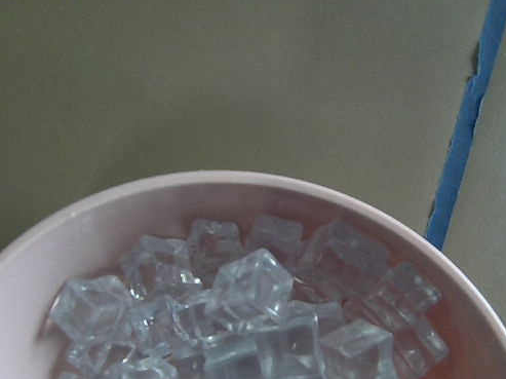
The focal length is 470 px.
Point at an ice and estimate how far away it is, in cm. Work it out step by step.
Pixel: (360, 371)
Opposite edges: (325, 367), (391, 356)
Apparent span = √((391 - 325)² + (367 - 356)²) = 67 px
True span ≈ 2.5 cm
Distance from the camera = focal length × true span / apparent span = 470 × 2.5 / 67 = 17.5 cm
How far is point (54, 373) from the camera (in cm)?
20.3
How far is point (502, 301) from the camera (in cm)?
23.9
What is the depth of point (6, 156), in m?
0.239
